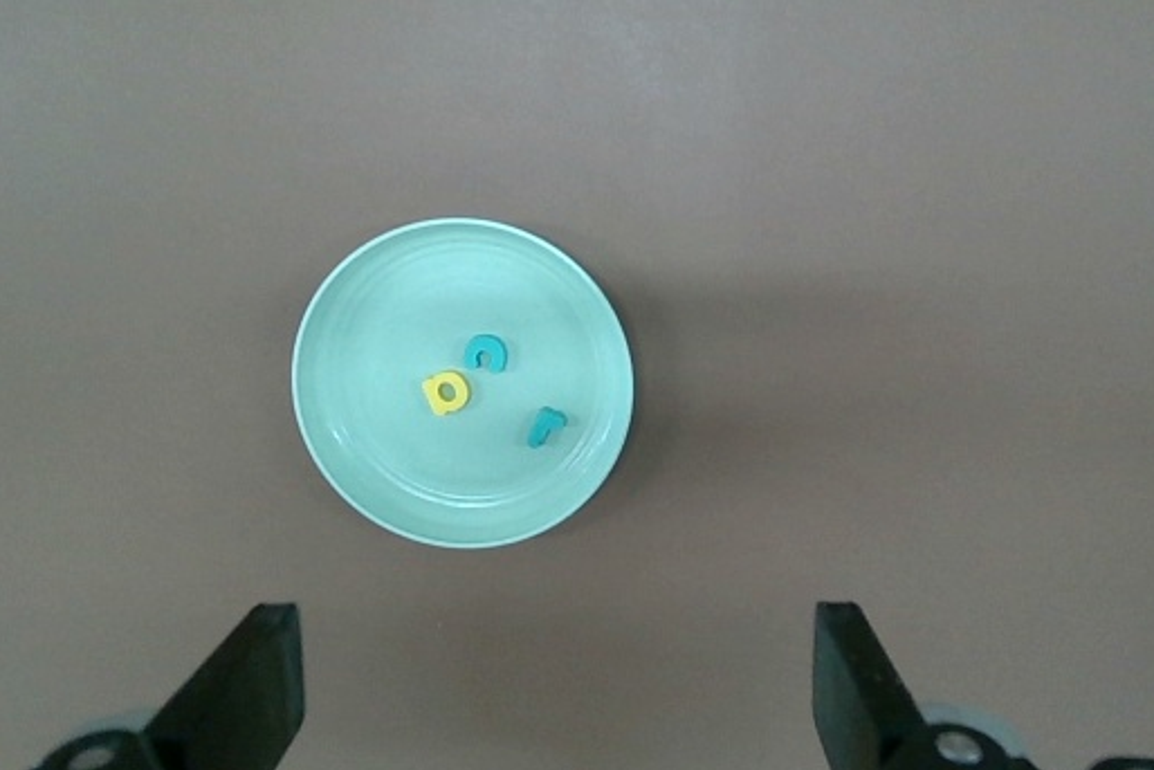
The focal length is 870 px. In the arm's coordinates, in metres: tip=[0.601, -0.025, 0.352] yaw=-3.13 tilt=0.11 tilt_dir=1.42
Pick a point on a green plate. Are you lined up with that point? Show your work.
Green plate: pixel (461, 479)
Going straight down, the gripper lands at: (608, 279)
Gap right in the image ≈ -0.092 m
Gap up in the image ≈ -0.120 m
Image right, in the arm's axes = (cos(yaw), sin(yaw)) = (cos(-3.13), sin(-3.13)) = (-1.000, -0.012)
Image up, in the arm's axes = (-sin(yaw), cos(yaw)) = (0.012, -1.000)
Move = gap right · image right + gap up · image up = -0.092 · (-1.000, -0.012) + (-0.120) · (0.012, -1.000) = (0.091, 0.121) m
New position = tip + move = (0.601, -0.025) + (0.091, 0.121) = (0.692, 0.096) m
Length of the move = √(0.091² + 0.121²) = 0.151 m
Lined up (within 0.02 m)? 0.151 ≥ 0.02, so no
